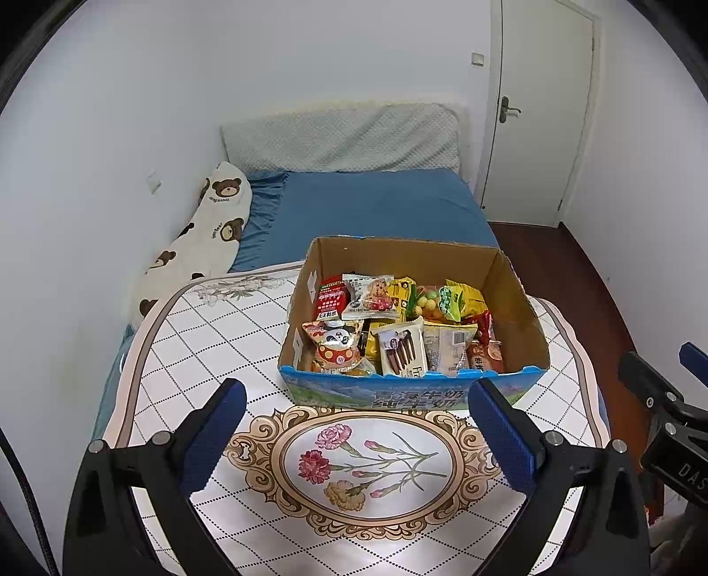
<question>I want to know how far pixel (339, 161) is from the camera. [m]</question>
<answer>1.491 m</answer>
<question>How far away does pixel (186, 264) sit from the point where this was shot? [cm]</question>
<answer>97.5 cm</answer>
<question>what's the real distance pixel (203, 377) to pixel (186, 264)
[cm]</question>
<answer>83.2 cm</answer>
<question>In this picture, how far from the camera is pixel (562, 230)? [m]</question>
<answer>1.788 m</answer>
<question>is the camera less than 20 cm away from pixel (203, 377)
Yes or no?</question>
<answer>no</answer>
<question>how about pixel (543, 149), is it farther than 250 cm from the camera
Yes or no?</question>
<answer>no</answer>
